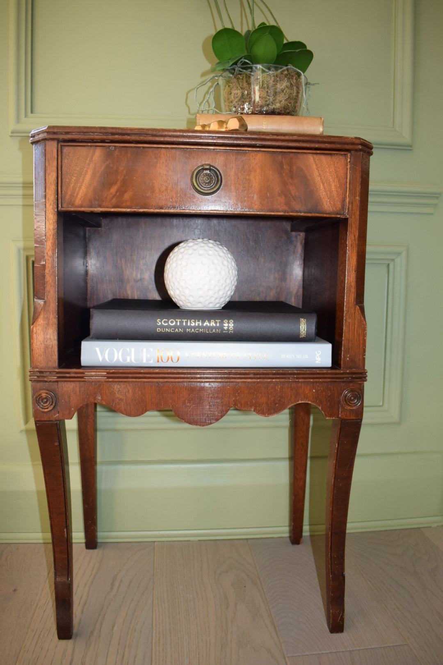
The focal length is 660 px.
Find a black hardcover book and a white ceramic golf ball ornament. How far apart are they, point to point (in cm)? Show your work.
Black hardcover book: pixel (202, 322), depth ≈ 83.0 cm
White ceramic golf ball ornament: pixel (200, 274), depth ≈ 85.8 cm
Gap across the image ≈ 6.2 cm
Depth gap = 85.8 - 83.0 = 2.8 cm
Total distance = √(gap across the image² + depth gap²) = √(6.2² + 2.8²) = 6.8 cm
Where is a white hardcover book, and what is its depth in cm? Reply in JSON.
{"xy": [202, 353], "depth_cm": 81.9}
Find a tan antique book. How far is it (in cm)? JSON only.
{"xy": [270, 122], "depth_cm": 87.4}
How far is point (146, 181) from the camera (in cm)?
79.5
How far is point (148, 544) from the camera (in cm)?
114.8
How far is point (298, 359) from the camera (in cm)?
83.1
